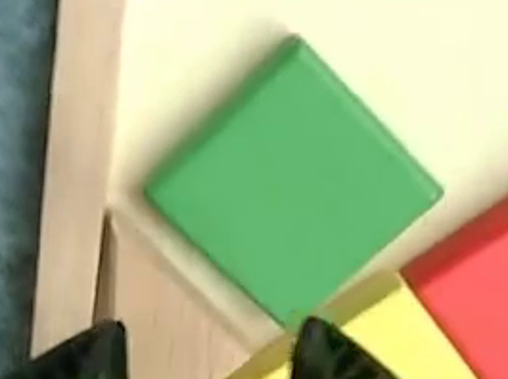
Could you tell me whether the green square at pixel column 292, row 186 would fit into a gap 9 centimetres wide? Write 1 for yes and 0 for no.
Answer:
1
